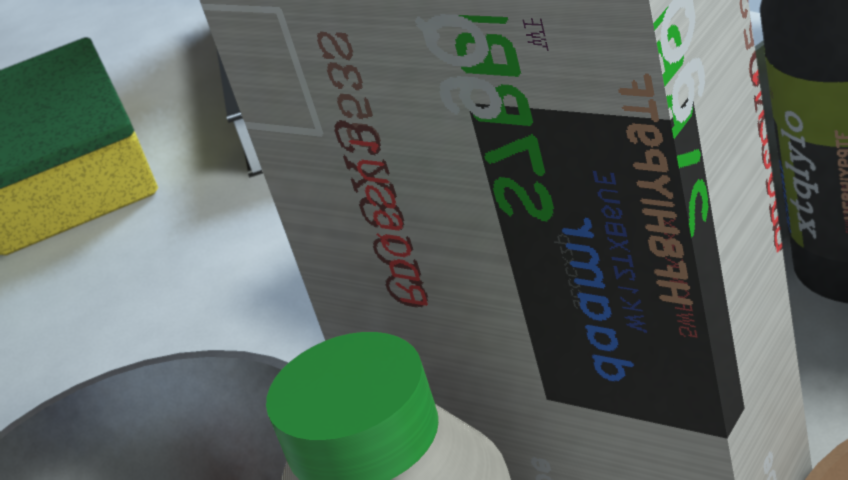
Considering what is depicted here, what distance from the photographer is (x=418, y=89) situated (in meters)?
0.27

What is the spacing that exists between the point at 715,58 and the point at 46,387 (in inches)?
11.37

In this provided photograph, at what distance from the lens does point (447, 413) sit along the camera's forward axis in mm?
278

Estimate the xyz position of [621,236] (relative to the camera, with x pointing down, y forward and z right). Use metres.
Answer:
(-0.001, 0.265, 0.037)

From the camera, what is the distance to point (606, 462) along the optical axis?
308 millimetres

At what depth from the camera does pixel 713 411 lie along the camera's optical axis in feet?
0.92

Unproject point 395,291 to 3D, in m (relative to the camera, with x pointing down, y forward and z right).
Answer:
(0.011, 0.311, -0.006)

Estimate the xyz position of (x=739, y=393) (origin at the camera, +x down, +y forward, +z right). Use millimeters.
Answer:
(31, 285, 63)

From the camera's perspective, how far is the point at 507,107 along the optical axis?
261 mm

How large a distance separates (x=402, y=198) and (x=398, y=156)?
0.035ft

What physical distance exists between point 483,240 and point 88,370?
0.740 feet

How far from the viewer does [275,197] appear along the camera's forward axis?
0.31m

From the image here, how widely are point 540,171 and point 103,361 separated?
24.9 cm

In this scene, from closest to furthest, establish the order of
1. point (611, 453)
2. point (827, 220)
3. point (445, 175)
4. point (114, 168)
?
point (445, 175) → point (611, 453) → point (827, 220) → point (114, 168)

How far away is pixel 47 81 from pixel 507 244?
14.19 inches

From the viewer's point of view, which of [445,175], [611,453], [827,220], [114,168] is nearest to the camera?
[445,175]

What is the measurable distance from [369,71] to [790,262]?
7.72 inches

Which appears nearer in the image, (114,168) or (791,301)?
(791,301)

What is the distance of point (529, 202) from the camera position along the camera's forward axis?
0.894 ft

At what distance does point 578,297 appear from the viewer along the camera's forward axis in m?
0.28

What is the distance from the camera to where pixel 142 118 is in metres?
0.62

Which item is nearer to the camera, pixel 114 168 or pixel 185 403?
pixel 185 403
